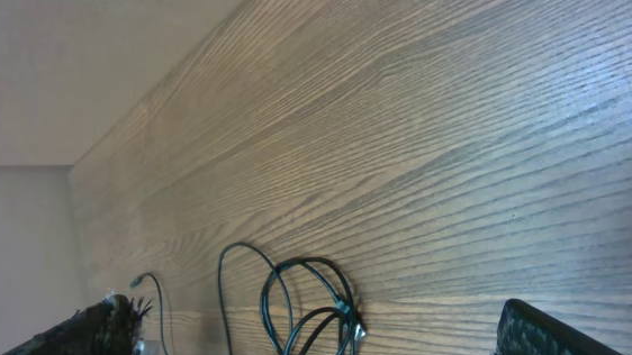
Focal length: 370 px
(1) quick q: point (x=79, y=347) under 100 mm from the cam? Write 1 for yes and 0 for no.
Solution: 1
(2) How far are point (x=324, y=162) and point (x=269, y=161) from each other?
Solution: 87 mm or so.
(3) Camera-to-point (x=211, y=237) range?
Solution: Somewhere near 539 mm.
